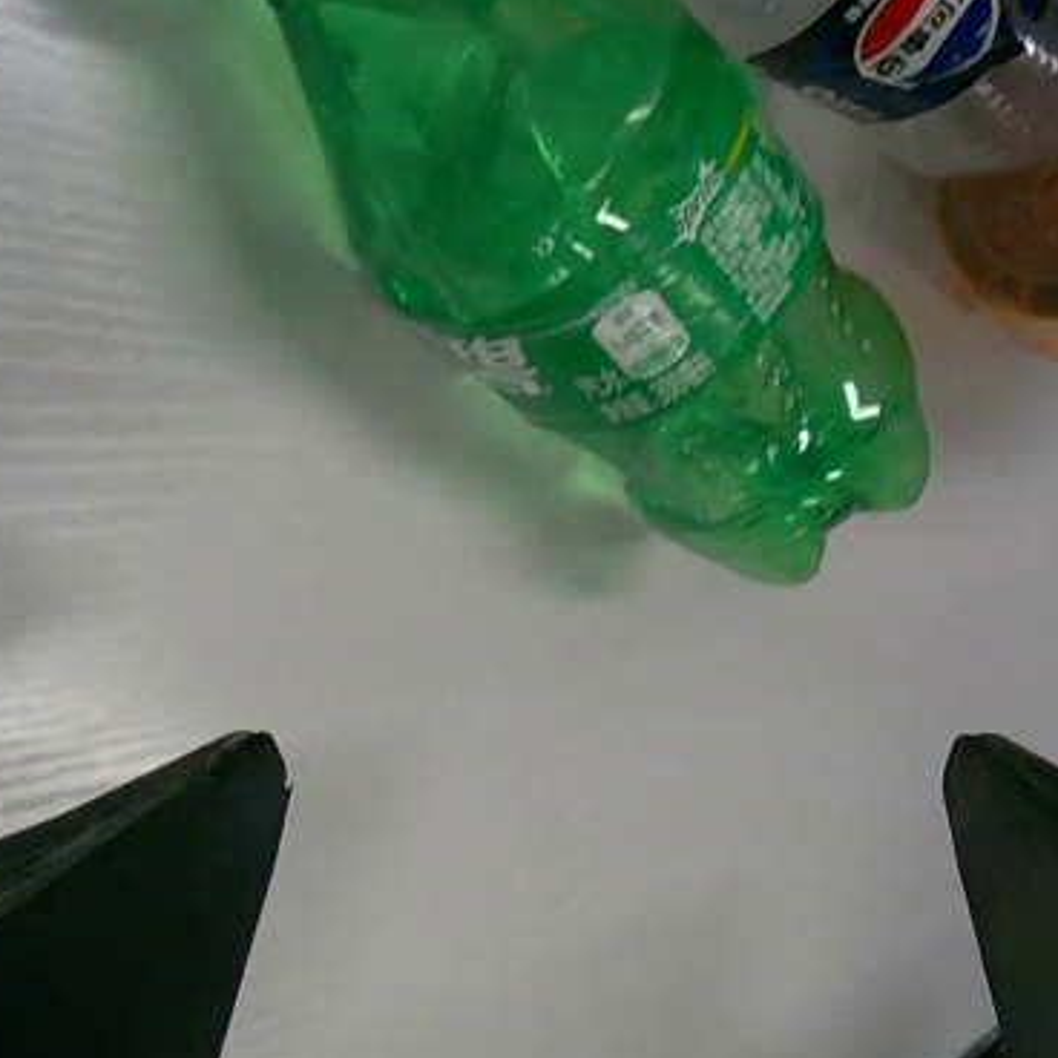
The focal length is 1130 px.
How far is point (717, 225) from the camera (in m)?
0.158
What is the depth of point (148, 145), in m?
0.155
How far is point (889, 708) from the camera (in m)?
0.366
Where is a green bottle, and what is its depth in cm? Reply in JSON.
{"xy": [573, 196], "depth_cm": 14.8}
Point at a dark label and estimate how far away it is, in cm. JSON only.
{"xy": [924, 24], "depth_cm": 19.6}
